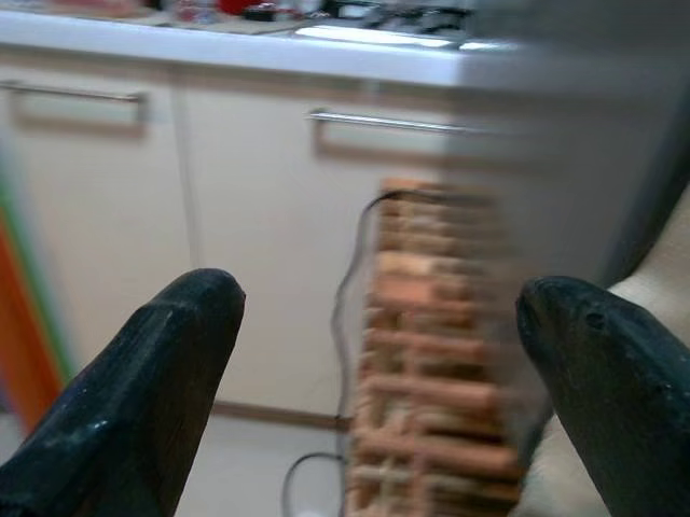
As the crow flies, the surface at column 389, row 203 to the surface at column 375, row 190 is 58 mm.
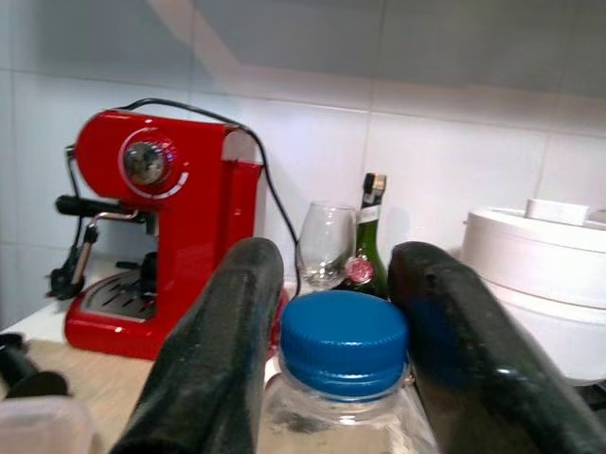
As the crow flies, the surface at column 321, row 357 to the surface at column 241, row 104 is 582 mm.
